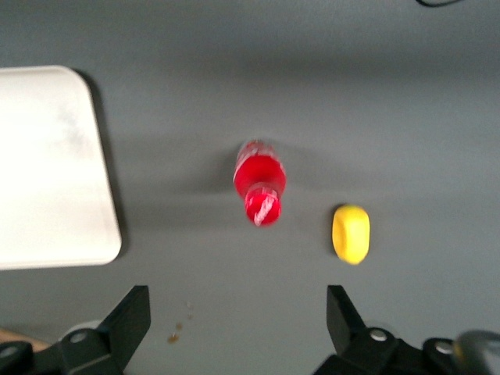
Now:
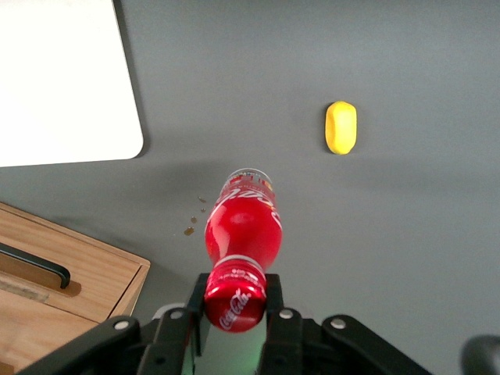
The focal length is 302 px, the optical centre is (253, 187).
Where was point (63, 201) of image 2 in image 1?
[21, 307]
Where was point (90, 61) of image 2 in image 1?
[60, 155]
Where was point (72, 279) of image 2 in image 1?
out of view
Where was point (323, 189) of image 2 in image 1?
hidden
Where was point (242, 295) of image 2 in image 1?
out of view
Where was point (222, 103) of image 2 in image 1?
[215, 203]
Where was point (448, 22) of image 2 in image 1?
[466, 124]
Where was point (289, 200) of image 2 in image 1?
[290, 305]
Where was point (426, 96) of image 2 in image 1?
[444, 198]
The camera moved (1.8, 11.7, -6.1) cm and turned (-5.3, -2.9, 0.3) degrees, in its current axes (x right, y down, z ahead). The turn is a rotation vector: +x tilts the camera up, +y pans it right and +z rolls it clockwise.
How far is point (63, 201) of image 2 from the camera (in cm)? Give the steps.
In image 1: (21, 307)
Lens distortion: small
Corrected for the turn = (21, 307) rotated by (5.3, 2.9, -0.3) degrees = (52, 273)
Parallax in y = 273 - 201 = 72 px
Pixels from centre = 273 - 187 = 86 px
Depth = (focal length * move down - pixels from centre * move ahead) / parallax = (302 * 11.7 - 86 * (-6.1)) / 72 = (3533.4 - (-524.6)) / 72 = 4058 / 72 = 56.4 cm
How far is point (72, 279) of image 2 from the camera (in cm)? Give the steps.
In image 1: out of view, so can't triangulate
Estimated depth ≈ 48.9 cm
